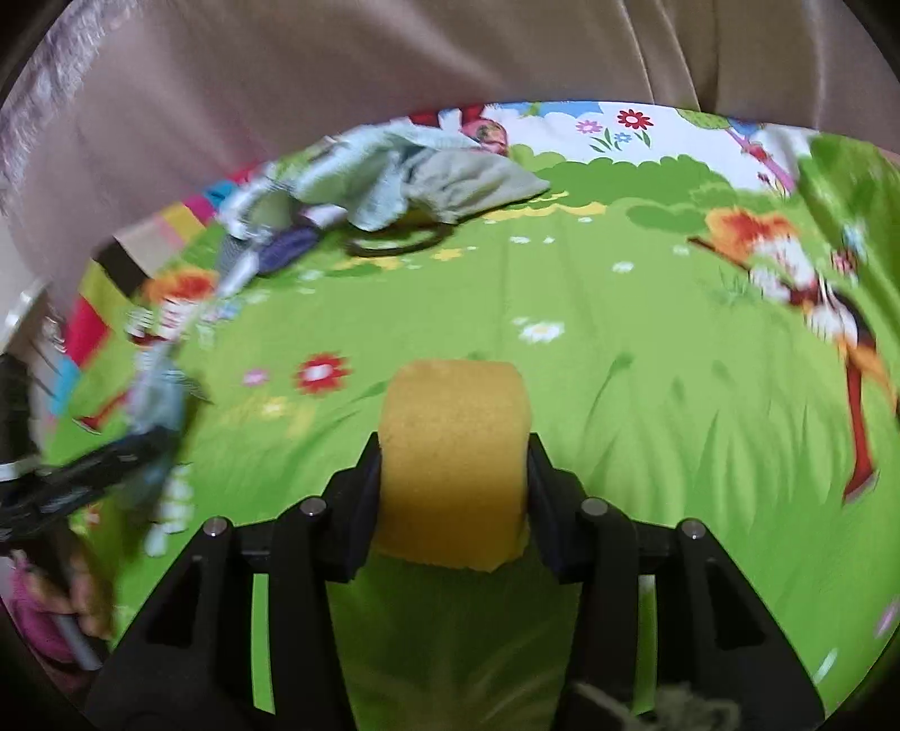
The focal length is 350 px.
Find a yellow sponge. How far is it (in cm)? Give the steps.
Pixel: (453, 461)
Edges: (381, 460), (527, 468)
Apparent size = √((527 - 381)² + (468 - 460)²) = 146 px
Real size ≈ 4.2 cm
Distance = focal length × real size / apparent size = 350 × 4.2 / 146 = 10.1 cm
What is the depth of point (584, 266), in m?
0.202
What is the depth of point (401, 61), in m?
0.299
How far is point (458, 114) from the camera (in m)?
0.366
